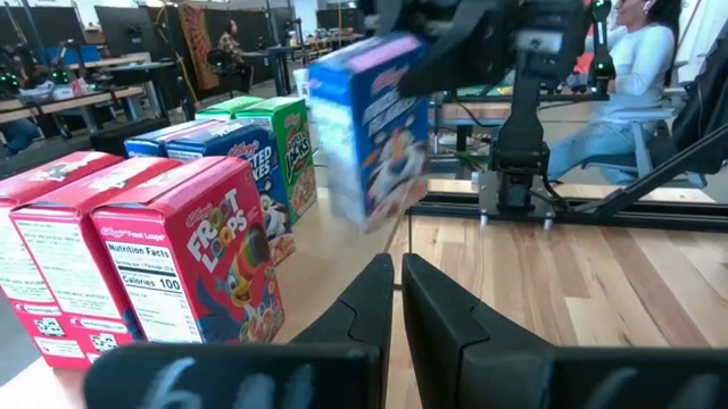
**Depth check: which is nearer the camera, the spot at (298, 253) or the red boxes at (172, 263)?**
the red boxes at (172, 263)

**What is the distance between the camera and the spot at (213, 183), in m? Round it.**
about 0.18 metres

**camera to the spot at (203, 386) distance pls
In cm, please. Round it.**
about 4 centimetres

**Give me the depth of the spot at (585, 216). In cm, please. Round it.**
about 64 centimetres

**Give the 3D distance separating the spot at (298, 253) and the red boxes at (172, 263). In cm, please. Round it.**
about 19 centimetres

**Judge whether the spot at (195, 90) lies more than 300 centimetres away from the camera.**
yep

